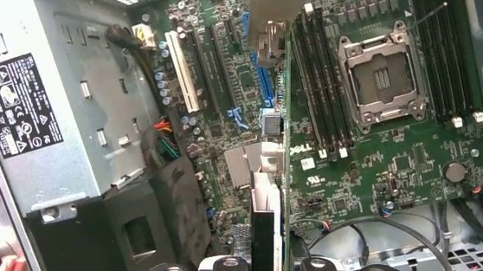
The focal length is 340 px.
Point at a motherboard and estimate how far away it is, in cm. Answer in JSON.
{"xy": [376, 80], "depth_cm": 34.7}
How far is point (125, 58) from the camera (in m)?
0.33
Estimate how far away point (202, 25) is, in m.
0.36
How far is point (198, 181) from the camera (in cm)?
38.5
